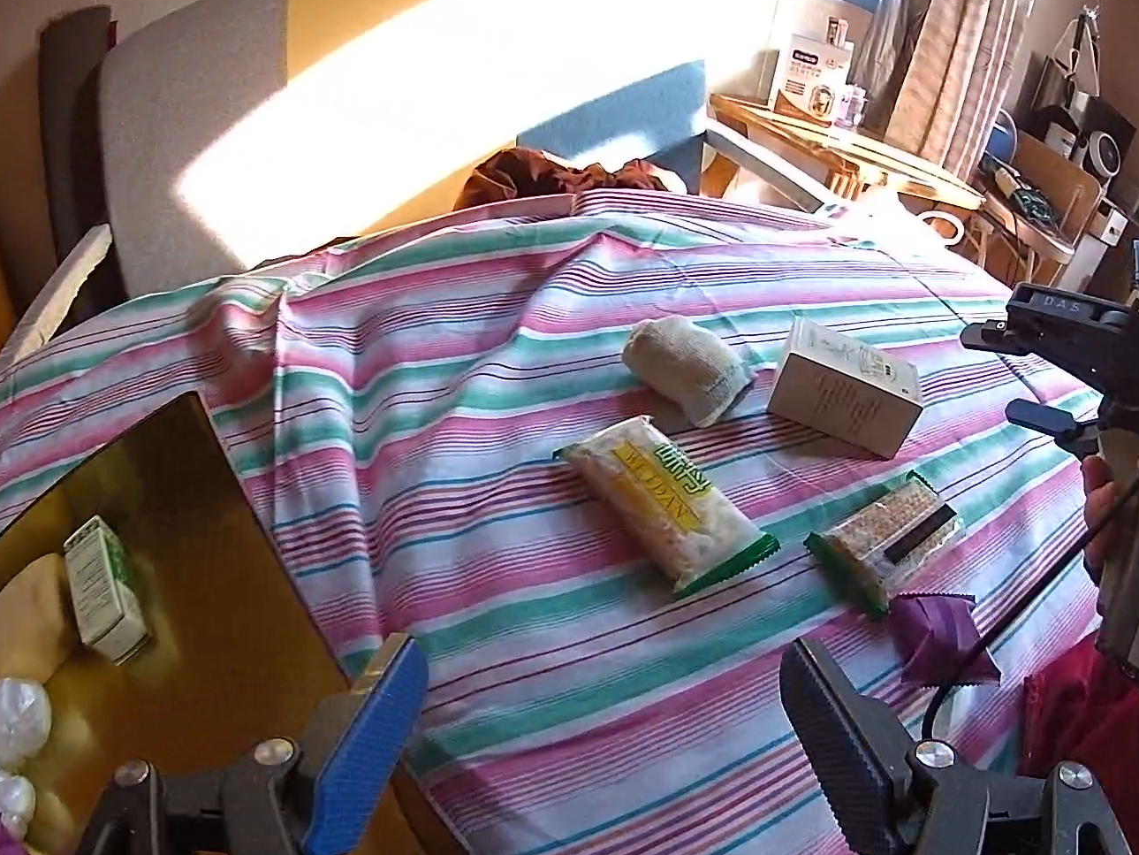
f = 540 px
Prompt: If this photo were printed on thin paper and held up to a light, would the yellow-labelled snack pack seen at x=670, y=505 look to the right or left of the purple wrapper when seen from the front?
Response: left

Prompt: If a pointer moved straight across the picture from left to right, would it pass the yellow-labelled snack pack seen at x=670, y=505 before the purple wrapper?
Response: yes

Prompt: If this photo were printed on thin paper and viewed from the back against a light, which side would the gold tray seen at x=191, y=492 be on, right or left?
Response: right

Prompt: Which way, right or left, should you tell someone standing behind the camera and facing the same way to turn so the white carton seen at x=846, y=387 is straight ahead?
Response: right

